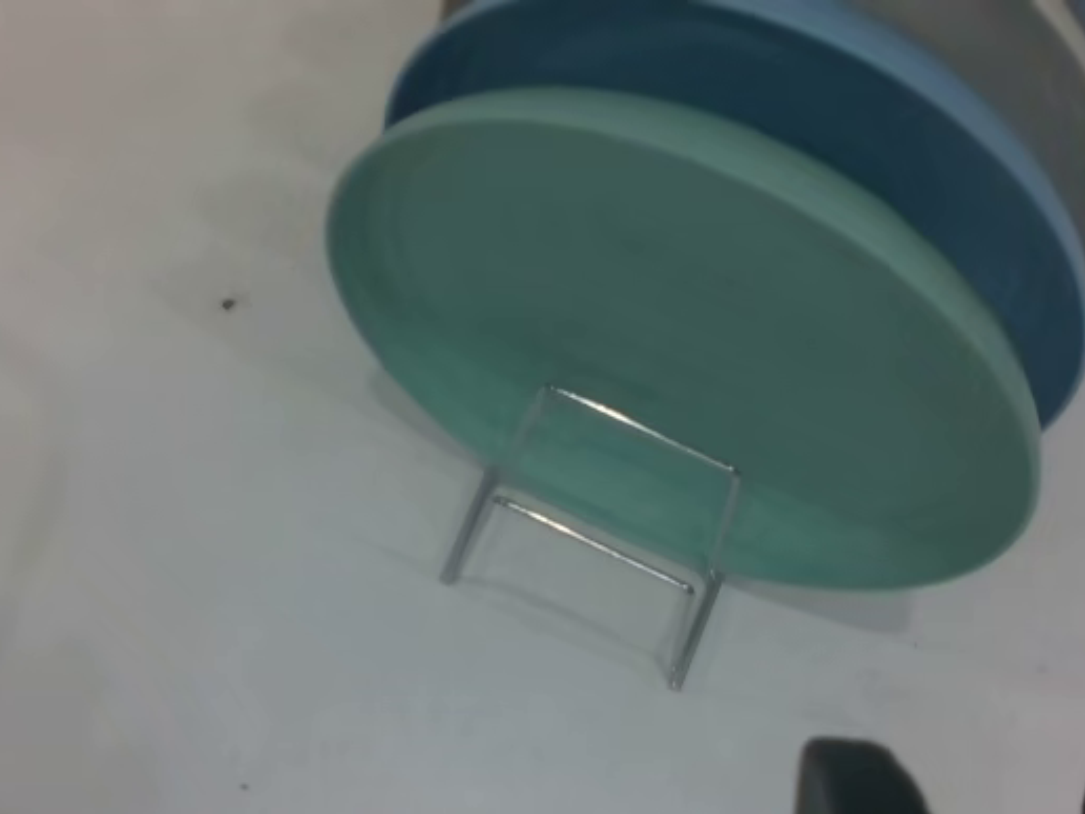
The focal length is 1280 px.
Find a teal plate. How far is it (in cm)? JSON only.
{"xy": [627, 251], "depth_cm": 31.4}
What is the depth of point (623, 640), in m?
0.436
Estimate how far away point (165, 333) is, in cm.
47.0
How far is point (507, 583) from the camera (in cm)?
44.2
